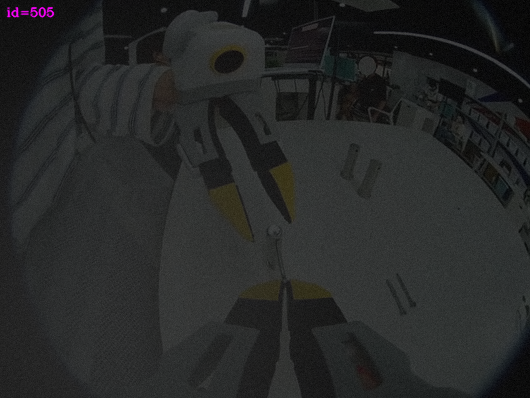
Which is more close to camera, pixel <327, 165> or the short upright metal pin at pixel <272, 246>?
The short upright metal pin at pixel <272, 246>.
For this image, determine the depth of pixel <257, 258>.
19.2 cm.
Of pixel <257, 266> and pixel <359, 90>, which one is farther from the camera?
Pixel <359, 90>.
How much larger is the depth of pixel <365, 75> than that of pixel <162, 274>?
128.4 cm.
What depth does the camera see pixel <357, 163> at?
34.2 cm.
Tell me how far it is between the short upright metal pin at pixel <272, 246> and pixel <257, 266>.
5.0 cm.
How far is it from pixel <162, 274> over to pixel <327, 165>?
33.1 cm.
